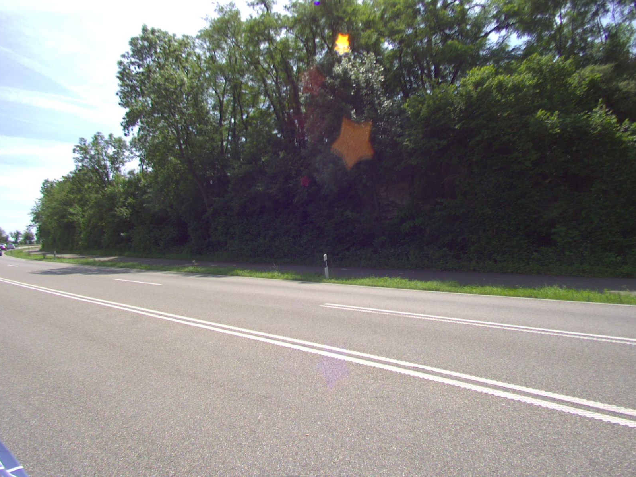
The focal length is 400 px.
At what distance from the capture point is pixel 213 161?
3429cm

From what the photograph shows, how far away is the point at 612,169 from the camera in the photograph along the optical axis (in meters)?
16.1

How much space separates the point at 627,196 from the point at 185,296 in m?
17.2

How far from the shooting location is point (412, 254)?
20.9 m

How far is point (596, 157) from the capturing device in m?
16.3

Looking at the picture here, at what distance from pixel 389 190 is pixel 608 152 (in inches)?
434

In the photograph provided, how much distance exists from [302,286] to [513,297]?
632 cm

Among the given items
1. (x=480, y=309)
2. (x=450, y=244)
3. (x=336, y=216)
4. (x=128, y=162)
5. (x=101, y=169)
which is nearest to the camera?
(x=480, y=309)

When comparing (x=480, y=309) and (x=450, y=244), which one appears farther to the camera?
(x=450, y=244)

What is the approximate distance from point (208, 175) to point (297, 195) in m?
11.5

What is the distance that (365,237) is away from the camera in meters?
26.1

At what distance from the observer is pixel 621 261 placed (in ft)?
50.9

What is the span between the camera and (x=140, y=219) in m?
43.0

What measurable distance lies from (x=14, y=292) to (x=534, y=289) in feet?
55.4

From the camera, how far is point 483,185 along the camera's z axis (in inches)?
733

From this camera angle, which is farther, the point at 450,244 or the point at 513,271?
the point at 450,244

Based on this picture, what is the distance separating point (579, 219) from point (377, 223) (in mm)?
11111

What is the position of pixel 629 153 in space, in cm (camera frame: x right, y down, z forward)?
(1183, -315, 1578)

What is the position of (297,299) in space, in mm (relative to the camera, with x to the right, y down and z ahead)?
(-531, 1551, 10270)

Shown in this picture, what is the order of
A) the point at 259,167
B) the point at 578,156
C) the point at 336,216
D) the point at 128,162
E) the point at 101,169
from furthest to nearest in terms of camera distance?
the point at 128,162 > the point at 101,169 > the point at 259,167 > the point at 336,216 > the point at 578,156

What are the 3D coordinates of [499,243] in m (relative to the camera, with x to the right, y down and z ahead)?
(8.21, 0.21, 18.51)

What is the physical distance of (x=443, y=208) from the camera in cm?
1987

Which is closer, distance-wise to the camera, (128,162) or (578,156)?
(578,156)
